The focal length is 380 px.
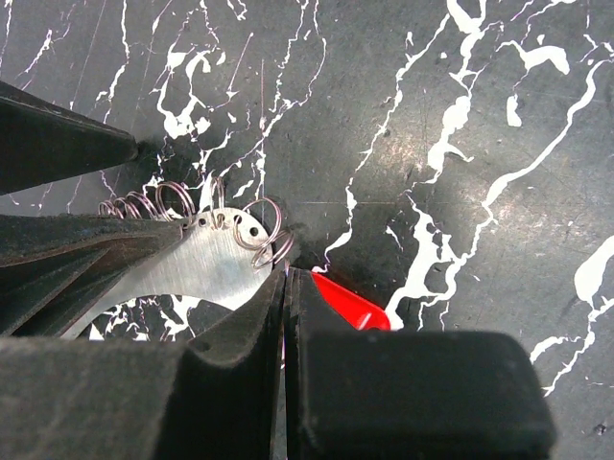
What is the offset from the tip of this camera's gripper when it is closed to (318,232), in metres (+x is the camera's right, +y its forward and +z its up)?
(0.013, 0.014, 0.017)

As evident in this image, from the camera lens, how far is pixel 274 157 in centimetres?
16.5

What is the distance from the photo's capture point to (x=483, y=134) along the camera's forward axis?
14.1 centimetres

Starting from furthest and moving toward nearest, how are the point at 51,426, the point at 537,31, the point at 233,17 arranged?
the point at 233,17 → the point at 537,31 → the point at 51,426

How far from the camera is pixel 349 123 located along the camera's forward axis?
15.4cm

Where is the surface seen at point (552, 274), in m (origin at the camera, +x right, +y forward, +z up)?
(0.091, 0.138, -0.015)

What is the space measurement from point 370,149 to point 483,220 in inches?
2.04

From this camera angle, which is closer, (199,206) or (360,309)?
(360,309)

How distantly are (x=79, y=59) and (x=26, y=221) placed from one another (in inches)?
4.89

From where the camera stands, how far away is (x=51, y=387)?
31 millimetres

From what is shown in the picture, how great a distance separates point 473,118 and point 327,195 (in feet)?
0.208

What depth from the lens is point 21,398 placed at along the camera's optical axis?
1.21 inches

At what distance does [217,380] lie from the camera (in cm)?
4.3

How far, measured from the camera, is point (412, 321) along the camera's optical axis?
0.509 ft

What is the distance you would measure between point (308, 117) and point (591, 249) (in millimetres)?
118

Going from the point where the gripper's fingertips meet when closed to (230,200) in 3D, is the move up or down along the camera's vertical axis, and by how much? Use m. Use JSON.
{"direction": "up", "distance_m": 0.032}

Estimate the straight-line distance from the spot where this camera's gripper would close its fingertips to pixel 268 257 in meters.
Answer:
0.024

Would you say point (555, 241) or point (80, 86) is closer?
point (555, 241)

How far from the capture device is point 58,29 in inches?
7.56

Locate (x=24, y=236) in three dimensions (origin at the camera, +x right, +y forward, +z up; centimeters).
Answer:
(-7.9, 10.4, -0.1)

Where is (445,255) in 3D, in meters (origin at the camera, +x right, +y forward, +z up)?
(0.054, 0.149, -0.009)

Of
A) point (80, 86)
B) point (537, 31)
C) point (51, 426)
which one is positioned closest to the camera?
point (51, 426)

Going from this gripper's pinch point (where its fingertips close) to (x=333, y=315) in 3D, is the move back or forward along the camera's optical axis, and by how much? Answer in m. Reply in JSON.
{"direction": "back", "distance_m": 0.054}

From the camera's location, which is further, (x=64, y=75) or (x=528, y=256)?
(x=64, y=75)

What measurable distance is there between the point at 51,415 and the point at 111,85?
0.195 m

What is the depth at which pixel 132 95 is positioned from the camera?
0.600 feet

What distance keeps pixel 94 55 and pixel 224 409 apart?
0.204 metres
